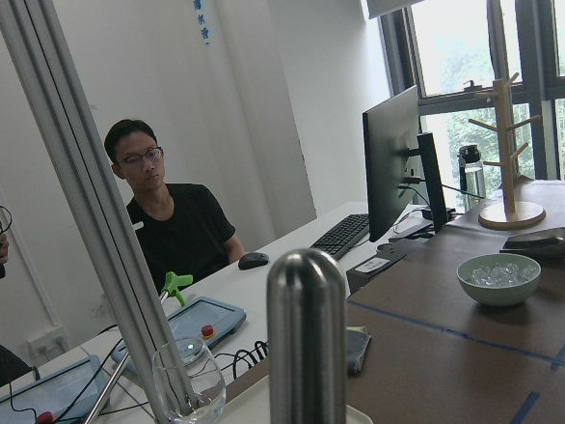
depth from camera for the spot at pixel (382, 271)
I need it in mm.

~1103 millimeters

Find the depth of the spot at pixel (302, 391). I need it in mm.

~123 millimeters

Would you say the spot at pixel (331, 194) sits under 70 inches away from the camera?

no

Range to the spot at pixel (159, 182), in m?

~1.659 meters

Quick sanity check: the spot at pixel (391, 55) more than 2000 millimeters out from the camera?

yes

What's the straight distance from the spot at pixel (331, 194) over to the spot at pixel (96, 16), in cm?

~162.6 centimeters

